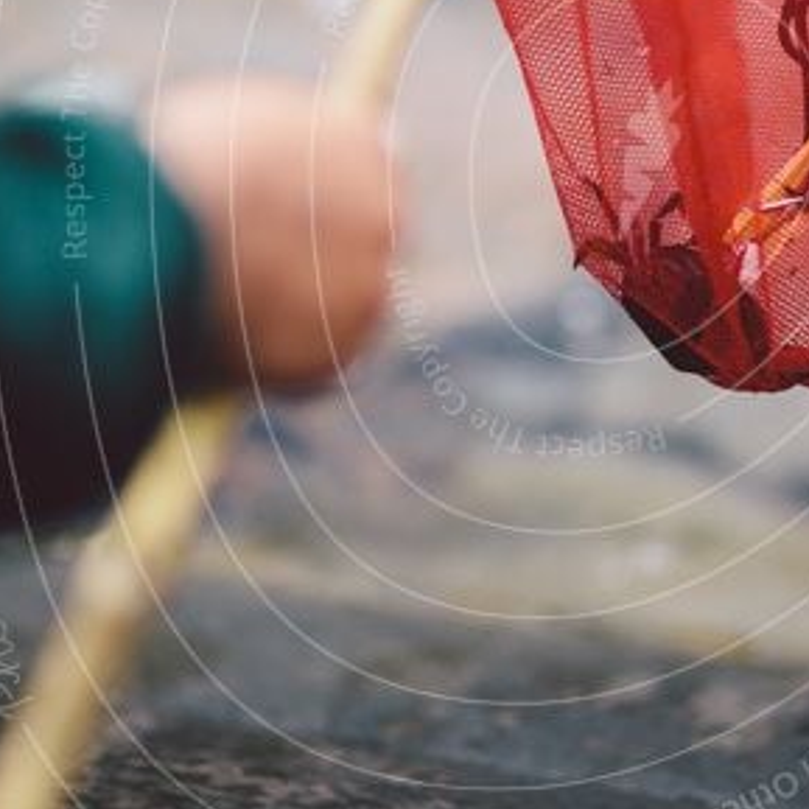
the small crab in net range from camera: 77 centimetres
